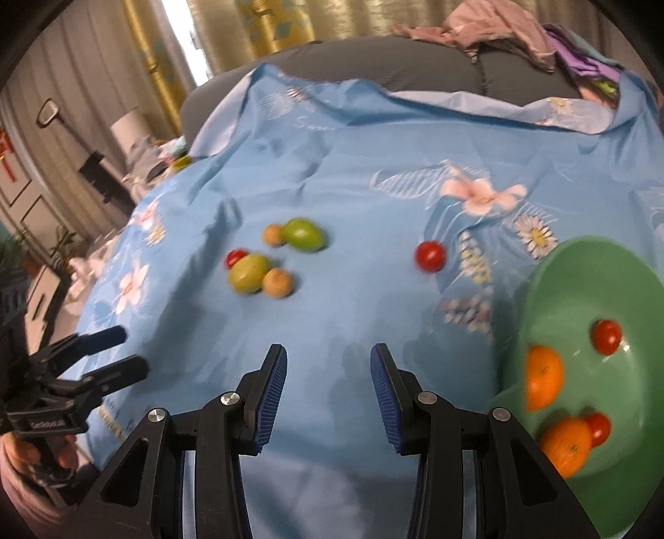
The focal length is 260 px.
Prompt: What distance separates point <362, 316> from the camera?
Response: 20.6 cm.

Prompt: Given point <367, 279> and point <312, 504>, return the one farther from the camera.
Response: Point <367, 279>.

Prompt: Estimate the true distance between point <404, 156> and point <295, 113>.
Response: 28.8 cm.

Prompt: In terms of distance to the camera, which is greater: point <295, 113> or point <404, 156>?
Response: Point <295, 113>.

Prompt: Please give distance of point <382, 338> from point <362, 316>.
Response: 2.6 cm.

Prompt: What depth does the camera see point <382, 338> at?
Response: 19.0 cm.

